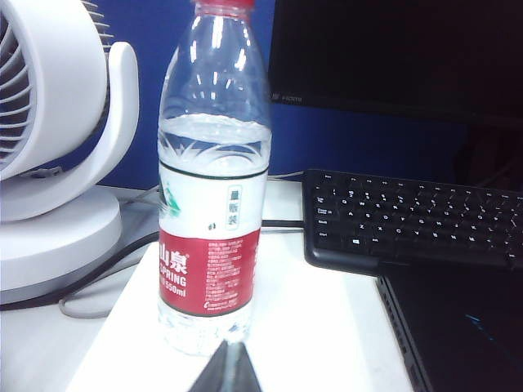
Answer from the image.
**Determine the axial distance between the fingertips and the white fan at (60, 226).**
23.0 centimetres

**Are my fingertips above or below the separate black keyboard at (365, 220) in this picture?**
below

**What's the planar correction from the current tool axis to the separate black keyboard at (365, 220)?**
right 10.8 centimetres, then down 13.0 centimetres

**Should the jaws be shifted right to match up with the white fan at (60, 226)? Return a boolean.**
false

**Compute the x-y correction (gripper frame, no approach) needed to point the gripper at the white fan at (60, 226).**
left 19.0 centimetres, then down 11.7 centimetres

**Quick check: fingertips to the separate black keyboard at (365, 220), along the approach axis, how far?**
26.3 centimetres

